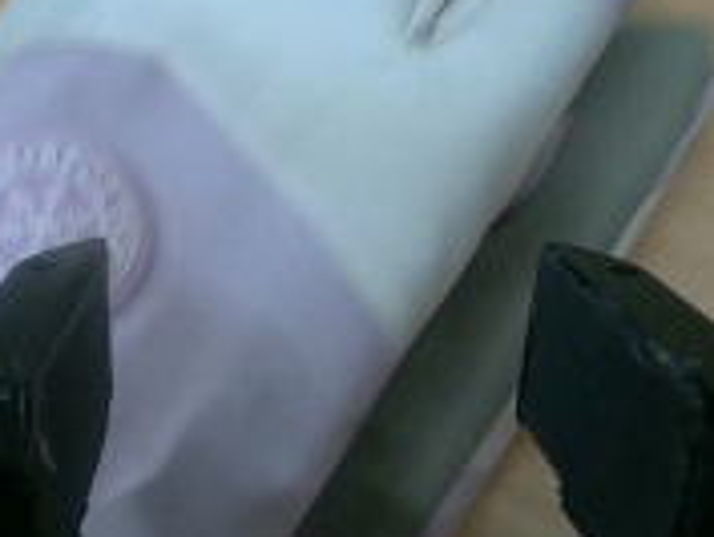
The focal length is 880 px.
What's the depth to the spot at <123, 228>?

roughly 119 mm

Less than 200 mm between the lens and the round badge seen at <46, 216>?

yes

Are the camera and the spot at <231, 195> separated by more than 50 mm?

yes

